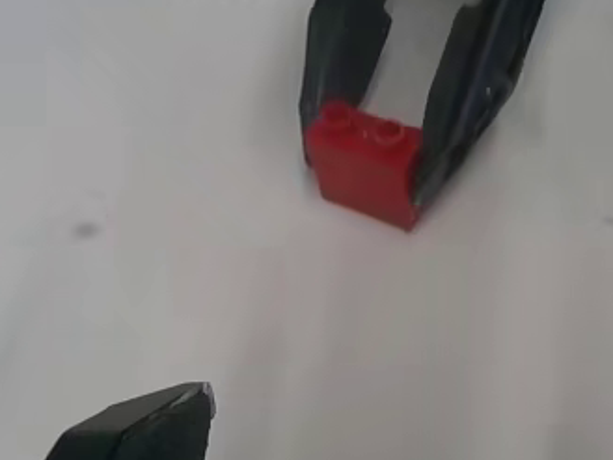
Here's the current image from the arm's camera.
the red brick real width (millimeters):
35
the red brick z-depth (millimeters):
212
